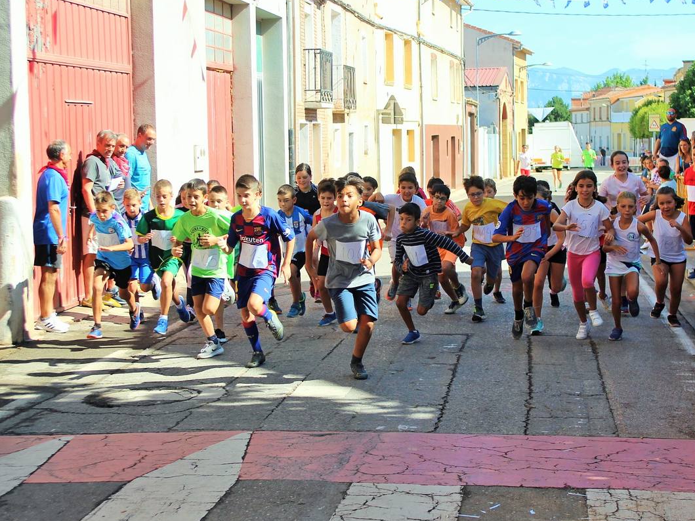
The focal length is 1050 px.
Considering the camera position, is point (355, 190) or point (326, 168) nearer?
point (355, 190)

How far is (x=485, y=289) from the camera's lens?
11.9m

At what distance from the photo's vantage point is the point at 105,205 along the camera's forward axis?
10.1 meters

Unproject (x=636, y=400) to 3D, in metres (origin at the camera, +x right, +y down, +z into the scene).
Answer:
(2.06, 1.00, 7.46)

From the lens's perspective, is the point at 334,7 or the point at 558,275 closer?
the point at 558,275

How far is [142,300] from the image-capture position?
12570 mm

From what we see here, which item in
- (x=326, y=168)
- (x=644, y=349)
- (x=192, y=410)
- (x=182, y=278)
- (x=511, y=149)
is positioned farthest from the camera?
(x=511, y=149)

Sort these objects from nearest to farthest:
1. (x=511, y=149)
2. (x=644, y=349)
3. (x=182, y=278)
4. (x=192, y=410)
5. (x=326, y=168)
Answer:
(x=192, y=410)
(x=644, y=349)
(x=182, y=278)
(x=326, y=168)
(x=511, y=149)

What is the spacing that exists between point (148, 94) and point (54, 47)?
220 cm

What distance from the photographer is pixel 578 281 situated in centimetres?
987

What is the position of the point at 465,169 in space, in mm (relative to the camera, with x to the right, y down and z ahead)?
(5775, -4443, 51312)

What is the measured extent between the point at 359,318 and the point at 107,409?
2.12 m

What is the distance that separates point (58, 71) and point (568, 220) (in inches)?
226

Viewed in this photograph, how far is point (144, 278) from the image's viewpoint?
34.5 feet

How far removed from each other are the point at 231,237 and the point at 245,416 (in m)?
2.20

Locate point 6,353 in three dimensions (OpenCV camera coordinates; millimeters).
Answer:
(-3044, 829, 9458)

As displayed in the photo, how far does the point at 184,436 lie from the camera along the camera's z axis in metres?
6.67

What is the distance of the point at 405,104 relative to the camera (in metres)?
37.1

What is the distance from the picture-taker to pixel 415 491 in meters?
5.46

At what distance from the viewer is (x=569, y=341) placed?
9.76 m

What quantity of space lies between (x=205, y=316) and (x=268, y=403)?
186cm

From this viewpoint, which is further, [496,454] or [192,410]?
[192,410]

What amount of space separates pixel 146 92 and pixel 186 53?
148 centimetres
